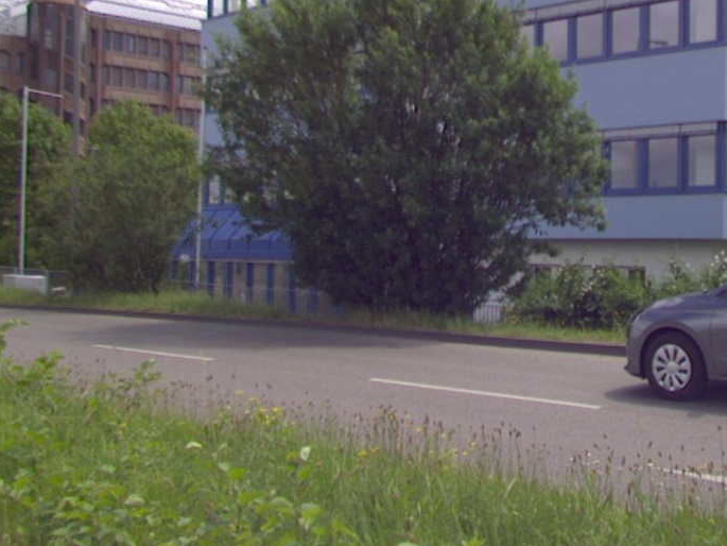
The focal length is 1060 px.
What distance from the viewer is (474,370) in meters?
12.2

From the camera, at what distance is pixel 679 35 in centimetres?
2644

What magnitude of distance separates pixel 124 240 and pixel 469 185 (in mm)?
12046

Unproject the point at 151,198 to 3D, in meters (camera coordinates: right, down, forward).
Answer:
(-4.57, -1.64, 24.36)

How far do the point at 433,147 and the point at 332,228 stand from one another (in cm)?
217

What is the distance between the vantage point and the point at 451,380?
11404 mm

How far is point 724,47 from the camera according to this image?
2536 centimetres

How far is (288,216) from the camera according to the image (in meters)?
18.2

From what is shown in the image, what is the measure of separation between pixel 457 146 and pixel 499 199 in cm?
185

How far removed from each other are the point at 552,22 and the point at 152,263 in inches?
513

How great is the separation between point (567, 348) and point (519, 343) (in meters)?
0.85

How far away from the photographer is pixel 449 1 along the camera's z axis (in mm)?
16468

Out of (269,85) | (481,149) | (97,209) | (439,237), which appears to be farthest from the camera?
(97,209)

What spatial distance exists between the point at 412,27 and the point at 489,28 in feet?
4.08

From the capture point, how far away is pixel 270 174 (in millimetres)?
18713

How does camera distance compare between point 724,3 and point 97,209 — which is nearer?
point 724,3

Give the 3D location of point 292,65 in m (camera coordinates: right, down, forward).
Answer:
(-1.11, -3.31, 17.54)

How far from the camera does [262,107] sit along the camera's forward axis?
18.4 metres

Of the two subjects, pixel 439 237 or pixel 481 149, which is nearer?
pixel 481 149

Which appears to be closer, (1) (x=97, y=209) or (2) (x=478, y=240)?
(2) (x=478, y=240)

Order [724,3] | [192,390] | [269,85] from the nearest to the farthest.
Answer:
[192,390]
[269,85]
[724,3]

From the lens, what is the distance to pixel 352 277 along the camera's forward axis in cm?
1814

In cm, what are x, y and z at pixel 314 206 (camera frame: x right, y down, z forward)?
(-76, -109, 1793)
